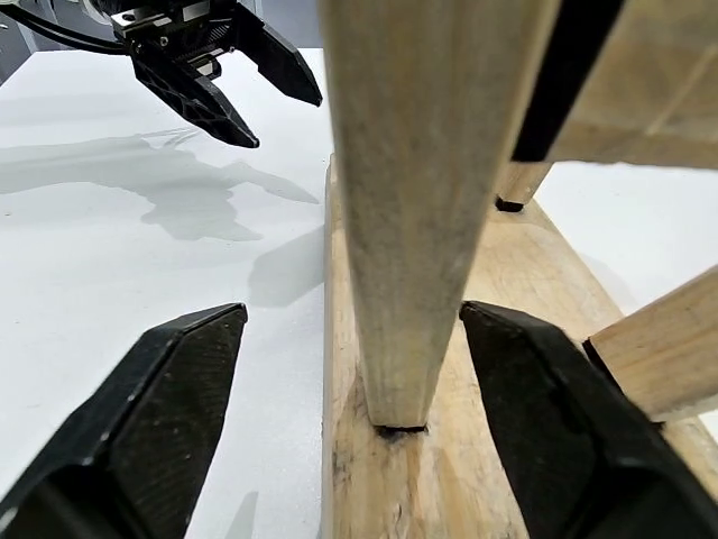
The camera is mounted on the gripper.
- In three-dimensional space, how far apart are the surface at (x=360, y=119) and the surface at (x=478, y=139)?
- Approximately 21 mm
- does the surface at (x=360, y=119) sit further than 30 mm away from the lens
- Yep
- Compute the depth of the surface at (x=463, y=137) in camera coordinates.
- Approximately 61 mm
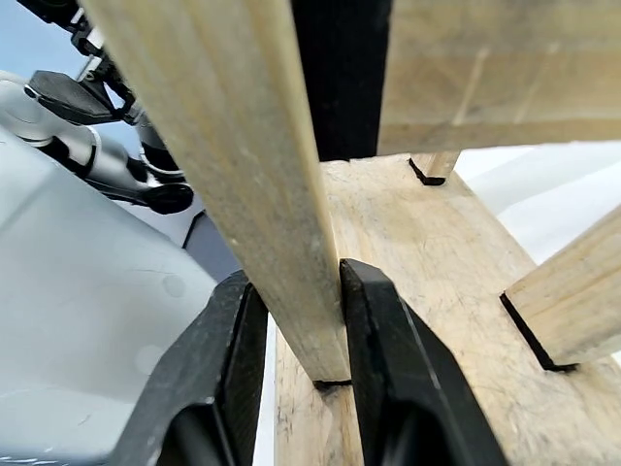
- In three-dimensional space, how far apart are the surface at (x=223, y=37) and the surface at (x=281, y=269)?
- Approximately 52 mm
- does the surface at (x=281, y=269) sit further than 130 mm away from the lens
- Nope
- Compute the depth of the surface at (x=568, y=17) in camera coordinates.
- Approximately 73 mm
